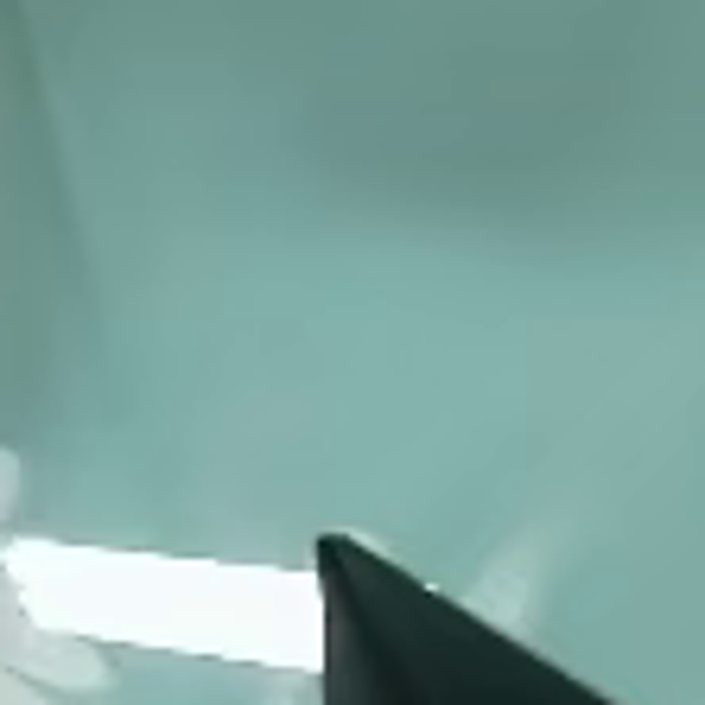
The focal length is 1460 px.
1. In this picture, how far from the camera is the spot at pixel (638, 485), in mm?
Looks like 207 mm.
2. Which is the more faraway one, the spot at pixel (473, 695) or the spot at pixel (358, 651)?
The spot at pixel (358, 651), it's more distant.
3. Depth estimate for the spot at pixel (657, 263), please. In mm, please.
I'd estimate 193 mm.
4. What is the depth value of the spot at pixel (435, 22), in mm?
The camera is 194 mm from the spot at pixel (435, 22).
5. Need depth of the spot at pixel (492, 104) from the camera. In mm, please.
195 mm from the camera.
